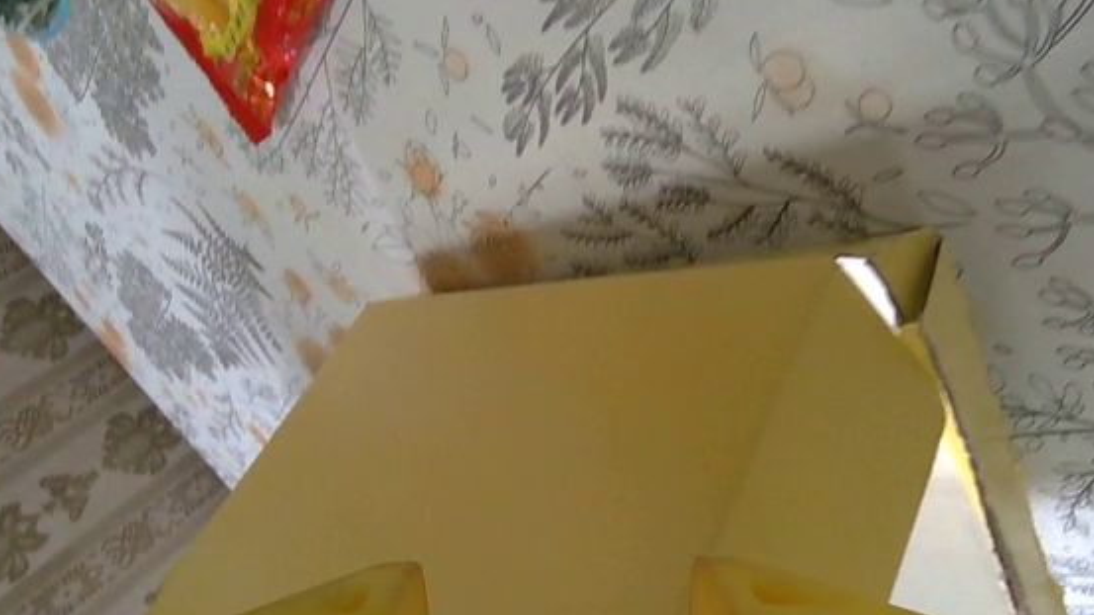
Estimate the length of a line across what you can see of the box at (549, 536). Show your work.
Physical span ≈ 23.7 cm
Edge pixels: (165, 587), (1015, 476)
Span in the image = √((1015 − 165)² + (587 − 476)²) = 857 px
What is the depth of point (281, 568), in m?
0.197
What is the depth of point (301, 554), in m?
0.196
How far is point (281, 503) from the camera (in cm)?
22.2
